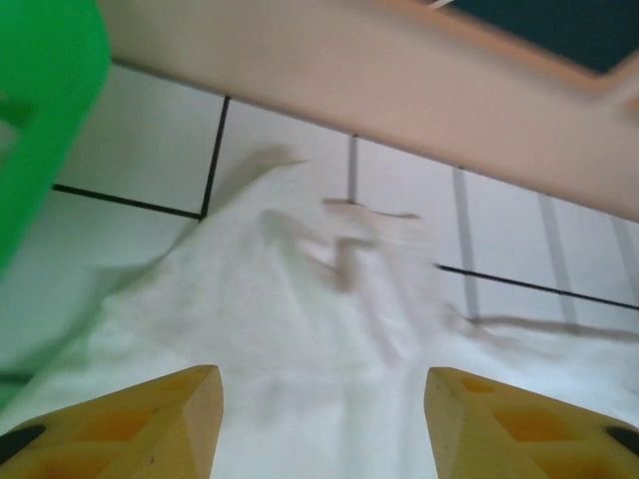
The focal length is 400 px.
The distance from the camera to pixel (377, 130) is 30.7cm.
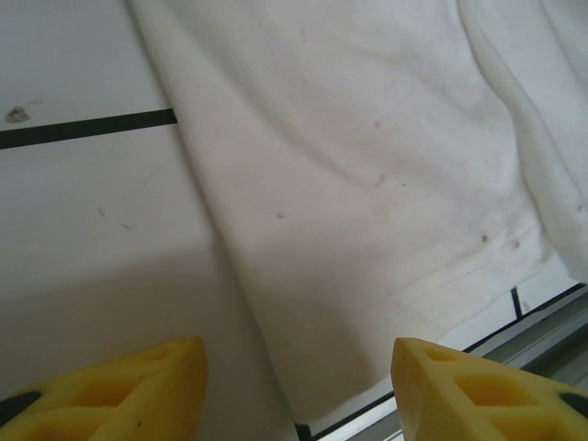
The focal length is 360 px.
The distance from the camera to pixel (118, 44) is 8.7cm.
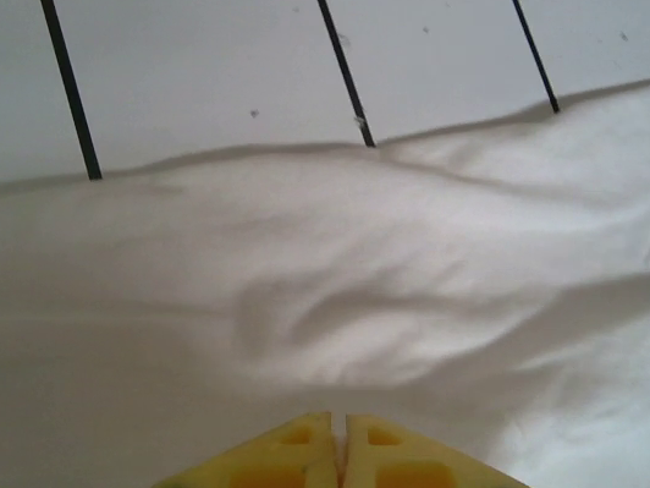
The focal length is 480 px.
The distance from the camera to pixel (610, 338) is 20.5cm.
